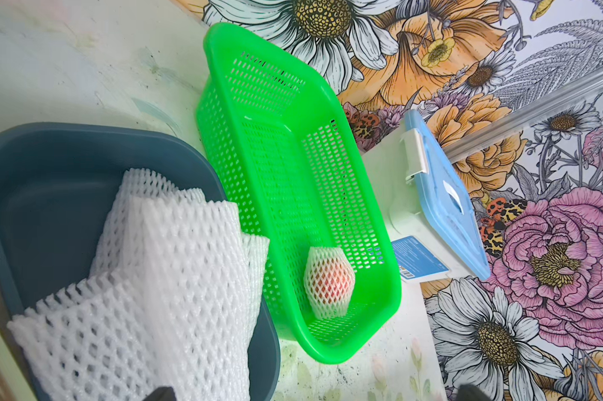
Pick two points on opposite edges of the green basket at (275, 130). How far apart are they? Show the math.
Physical span ≈ 37.6 cm
Edge pixels: (231, 24), (360, 347)
Apparent span = √((360 - 231)² + (347 - 24)²) = 348 px
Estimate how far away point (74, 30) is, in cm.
29.0
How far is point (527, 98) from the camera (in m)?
0.72
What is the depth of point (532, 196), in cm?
73.0
